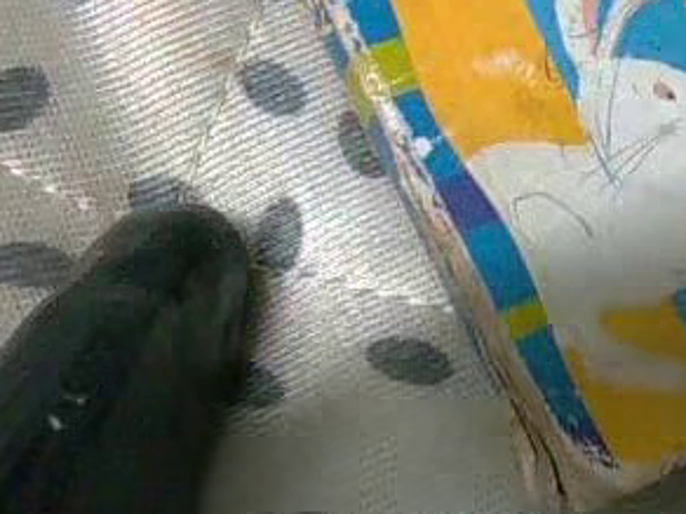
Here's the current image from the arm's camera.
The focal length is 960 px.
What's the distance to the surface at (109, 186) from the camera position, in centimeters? 10.6 centimeters
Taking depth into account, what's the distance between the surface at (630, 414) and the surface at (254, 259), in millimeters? 43 millimeters
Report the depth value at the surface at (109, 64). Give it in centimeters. 10.8 centimeters
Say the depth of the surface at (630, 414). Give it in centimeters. 9.1 centimeters
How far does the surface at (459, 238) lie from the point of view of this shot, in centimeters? 9.4 centimeters
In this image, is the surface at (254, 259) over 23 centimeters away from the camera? no
